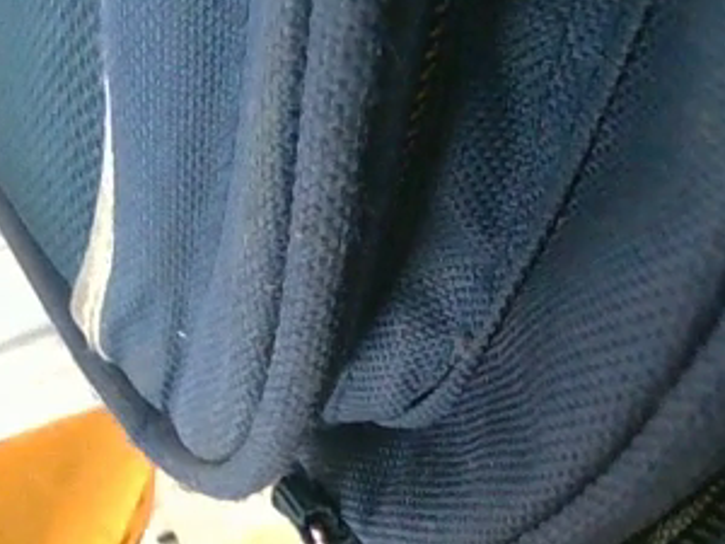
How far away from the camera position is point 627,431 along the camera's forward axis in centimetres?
7.7

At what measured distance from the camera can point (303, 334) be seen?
0.287 ft

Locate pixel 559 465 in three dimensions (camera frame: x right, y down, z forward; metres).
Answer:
(0.017, 0.017, 0.082)

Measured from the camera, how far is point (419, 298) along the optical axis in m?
0.087

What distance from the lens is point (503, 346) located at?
85 mm

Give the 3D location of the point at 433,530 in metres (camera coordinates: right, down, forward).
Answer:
(0.007, 0.025, 0.091)

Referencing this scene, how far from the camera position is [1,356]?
0.672 m

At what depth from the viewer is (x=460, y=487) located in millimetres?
90

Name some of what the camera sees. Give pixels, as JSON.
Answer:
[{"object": "backpack", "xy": [706, 158]}]

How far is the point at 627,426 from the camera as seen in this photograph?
0.077 metres

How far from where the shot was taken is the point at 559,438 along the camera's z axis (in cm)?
8.1
